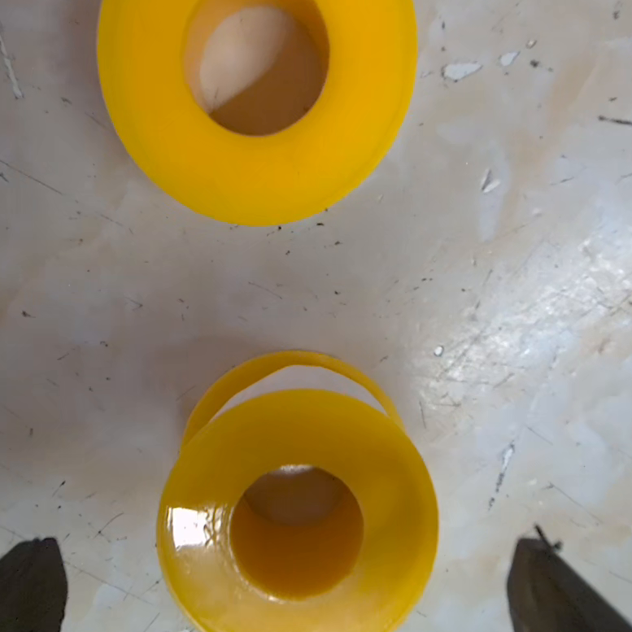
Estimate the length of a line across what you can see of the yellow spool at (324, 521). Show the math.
Actual span ≈ 5.5 cm
Edge pixels: (174, 466), (434, 561)
Span in pixels = sqrt((434 - 174)^2 + (561 - 466)^2) = 277 px
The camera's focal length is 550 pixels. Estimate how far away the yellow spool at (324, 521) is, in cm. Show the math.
Depth = focal length * actual span / span in pixels = 550 * 5.5 / 277 = 10.9 cm
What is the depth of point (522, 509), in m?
0.135
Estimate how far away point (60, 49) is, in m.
0.120
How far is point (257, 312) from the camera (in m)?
0.128
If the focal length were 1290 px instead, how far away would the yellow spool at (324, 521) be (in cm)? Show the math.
Depth = focal length * actual span / span in pixels = 1290 * 5.5 / 277 = 25.6 cm
